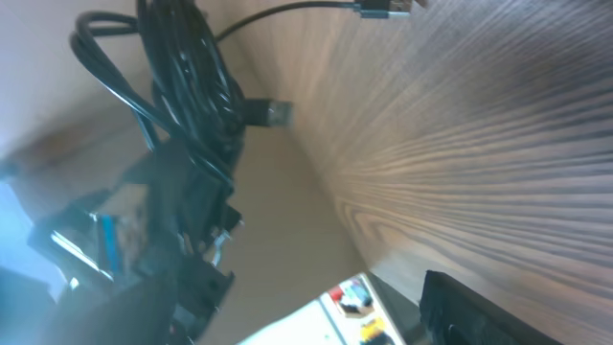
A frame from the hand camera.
Figure out whether the spot at (397, 210) or the spot at (76, 309) is nearer the camera.
spot at (76, 309)

does the spot at (397, 155) sit further than 50 cm away from the lens
Yes or no?
no

How far is the spot at (522, 162) from where the picture was taken, in centimeters? Digits only.
17.2

What's the camera's distance to the spot at (102, 129), in centimeters? Digits only.
86.3

Which is farther from the spot the photo was taken from, the spot at (438, 166) or the spot at (163, 83)?
spot at (438, 166)

